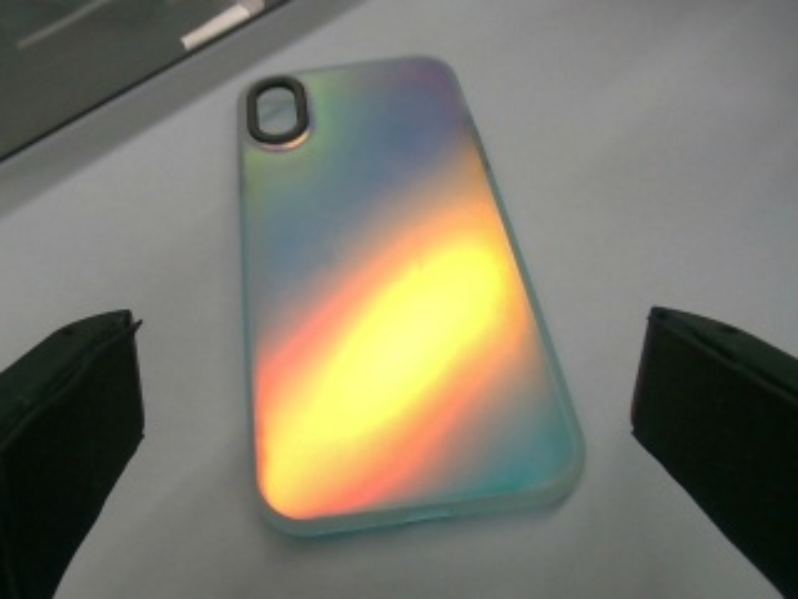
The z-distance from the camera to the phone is 5.2 inches.
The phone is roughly 3.1 inches across.
